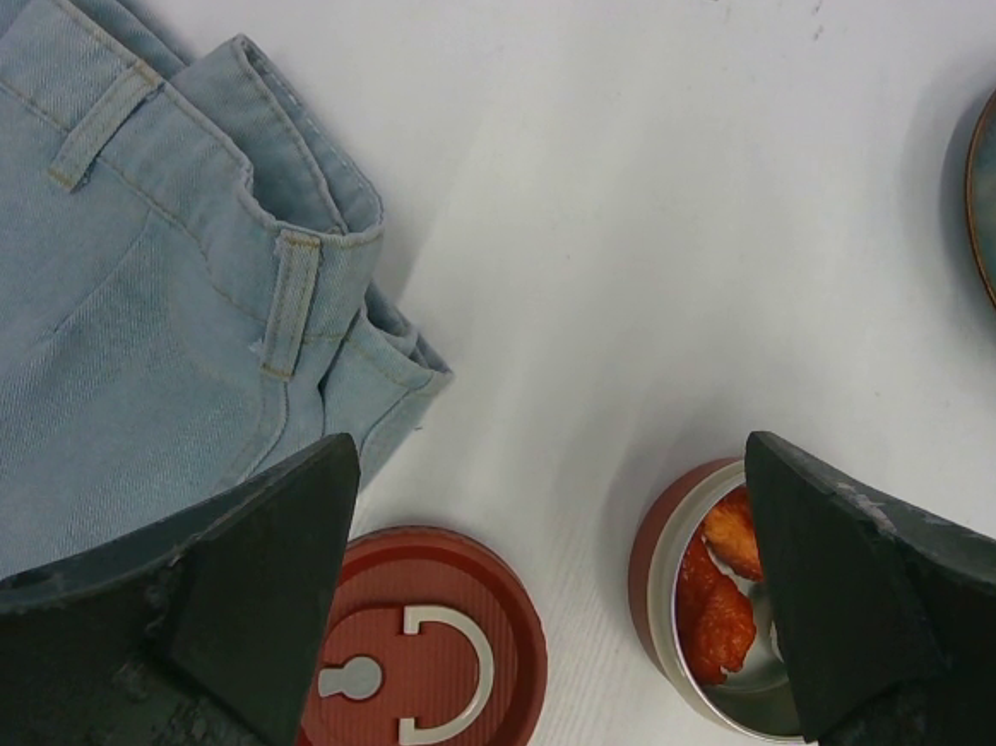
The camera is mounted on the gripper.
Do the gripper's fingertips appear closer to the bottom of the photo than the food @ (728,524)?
No.

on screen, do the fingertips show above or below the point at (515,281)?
The fingertips appear below the point at (515,281) in the image.

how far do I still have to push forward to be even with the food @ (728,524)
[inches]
Around 2.1 inches forward.

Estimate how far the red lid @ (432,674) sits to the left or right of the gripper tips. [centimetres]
It comes to 4.9 centimetres left.

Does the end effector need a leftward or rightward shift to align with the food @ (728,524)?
From what I can see, right.

